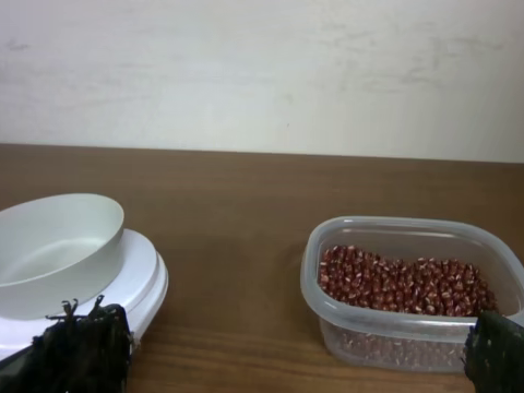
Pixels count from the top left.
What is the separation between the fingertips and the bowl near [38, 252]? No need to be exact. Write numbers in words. thirty-three centimetres
